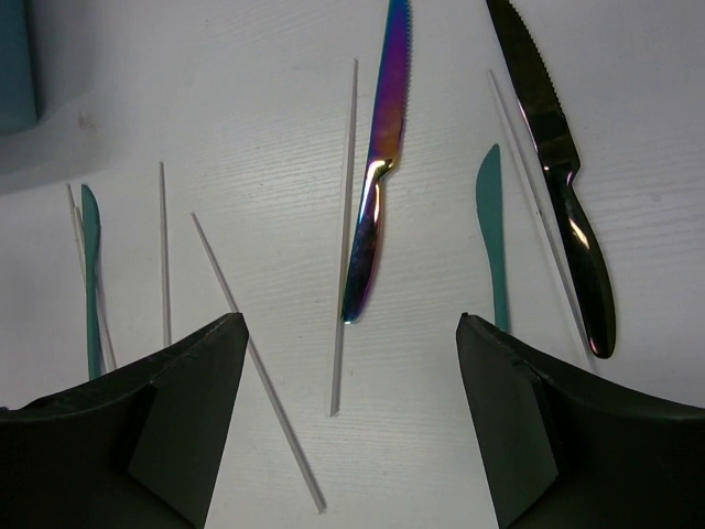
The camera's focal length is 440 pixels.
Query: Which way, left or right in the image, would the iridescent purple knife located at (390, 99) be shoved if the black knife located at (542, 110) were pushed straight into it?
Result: left
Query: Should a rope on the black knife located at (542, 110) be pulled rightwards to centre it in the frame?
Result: no
